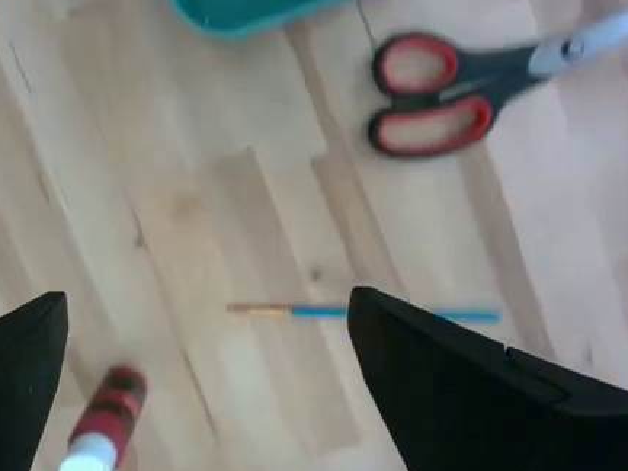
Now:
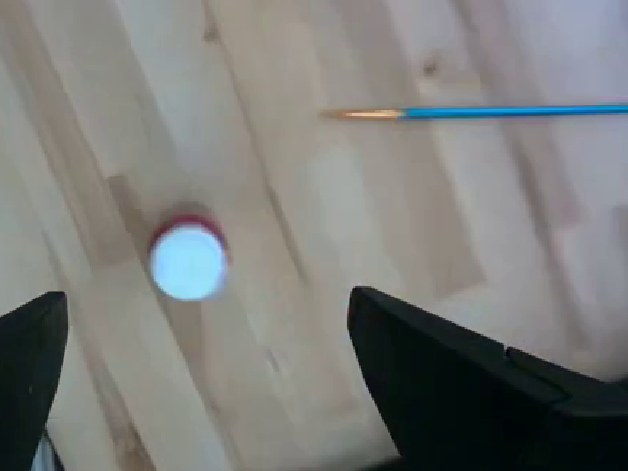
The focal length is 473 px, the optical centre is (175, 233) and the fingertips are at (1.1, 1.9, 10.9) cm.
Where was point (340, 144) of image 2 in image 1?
[244, 330]
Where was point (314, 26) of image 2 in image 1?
[223, 240]
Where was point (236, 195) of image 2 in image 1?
[159, 362]
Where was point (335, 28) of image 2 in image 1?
[239, 241]
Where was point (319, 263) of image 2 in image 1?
[225, 420]
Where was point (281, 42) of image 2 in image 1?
[196, 251]
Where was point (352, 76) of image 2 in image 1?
[253, 278]
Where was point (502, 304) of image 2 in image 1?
[371, 466]
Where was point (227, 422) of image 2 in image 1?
out of view
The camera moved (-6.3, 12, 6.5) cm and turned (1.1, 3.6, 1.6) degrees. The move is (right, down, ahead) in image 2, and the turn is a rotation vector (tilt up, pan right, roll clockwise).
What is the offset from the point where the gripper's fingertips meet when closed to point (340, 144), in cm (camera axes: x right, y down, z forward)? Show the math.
Same point in image 1: (244, 330)
Lens distortion: small
Corrected for the turn = (244, 330) rotated by (-1.1, -3.6, -1.6) degrees = (217, 337)
Parallax in y = 337 − 144 = 193 px
Pixels from centre = 337 − 233 = 104 px
Depth = (focal length × move down − pixels from centre × move ahead) ÷ parallax = (473 × 12 − 104 × 6.5) ÷ 193 = (5676 − 676) ÷ 193 = 5000 ÷ 193 = 25.9 cm
Right of the camera = (x − centre x) × depth ÷ focal length = (340 − 175) × 25.9 ÷ 473 = 9.0 cm
Down from the camera = (y − centre y) × depth ÷ focal length = (144 − 233) × 25.9 ÷ 473 = -4.9 cm
From the fingertips = (right, down, depth) − fingertips = (9.0, -4.9, 25.9) − (1.1, 1.9, 10.9) = (7.9, -6.8, 15.0) cm
Between the fingers? no
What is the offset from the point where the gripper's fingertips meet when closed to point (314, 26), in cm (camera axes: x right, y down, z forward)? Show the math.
Same point in image 1: (223, 240)
Lens distortion: small
Corrected for the turn = (223, 240) rotated by (-1.1, -3.6, -1.6) degrees = (193, 248)
Parallax in y = 248 − 26 = 222 px
Pixels from centre = 248 − 233 = 15 px
Depth = (focal length × move down − pixels from centre × move ahead) ÷ parallax = (473 × 12 − 15 × 6.5) ÷ 222 = (5676 − 97.5) ÷ 222 = 5578.5 ÷ 222 = 25.1 cm
Right of the camera ≈ 7.5 cm
Down from the camera ≈ -11.1 cm
From the fingertips = (right, down, depth) − fingertips = (7.5, -11.1, 25.1) − (1.1, 1.9, 10.9) = (6.4, -13.0, 14.2) cm
Between the fingers? no
